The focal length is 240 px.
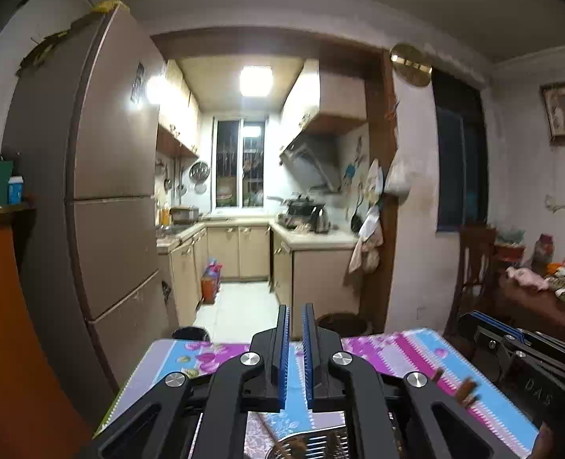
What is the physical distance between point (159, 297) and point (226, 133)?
286.6cm

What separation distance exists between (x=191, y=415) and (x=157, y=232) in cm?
226.2

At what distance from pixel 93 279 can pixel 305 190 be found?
280.1 cm

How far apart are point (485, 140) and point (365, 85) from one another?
1.28 metres

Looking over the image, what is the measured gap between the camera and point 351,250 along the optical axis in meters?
1.64

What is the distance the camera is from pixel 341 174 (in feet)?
7.06

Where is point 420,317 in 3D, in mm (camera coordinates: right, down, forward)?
(1008, 630, 1503)

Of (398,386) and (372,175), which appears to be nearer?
(398,386)

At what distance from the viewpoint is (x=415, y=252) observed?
4.624 feet

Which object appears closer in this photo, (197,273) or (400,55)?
(400,55)

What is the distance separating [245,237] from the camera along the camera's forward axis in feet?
9.80

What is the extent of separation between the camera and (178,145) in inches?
91.00

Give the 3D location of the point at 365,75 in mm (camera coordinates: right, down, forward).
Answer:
(590, -1149, 1464)

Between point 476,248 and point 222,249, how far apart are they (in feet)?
8.90

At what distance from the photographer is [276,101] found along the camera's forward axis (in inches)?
112.55

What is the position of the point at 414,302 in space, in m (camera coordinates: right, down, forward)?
(0.919, 0.497, 1.469)

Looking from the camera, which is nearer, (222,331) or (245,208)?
(222,331)

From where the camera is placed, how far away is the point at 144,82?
0.77 metres

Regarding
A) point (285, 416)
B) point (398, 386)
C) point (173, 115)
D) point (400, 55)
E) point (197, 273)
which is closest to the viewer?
point (398, 386)

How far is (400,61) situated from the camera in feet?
4.00

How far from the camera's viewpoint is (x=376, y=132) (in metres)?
1.44

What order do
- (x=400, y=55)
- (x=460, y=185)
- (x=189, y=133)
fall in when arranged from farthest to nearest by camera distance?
(x=189, y=133) > (x=460, y=185) > (x=400, y=55)

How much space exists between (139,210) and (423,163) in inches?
63.20
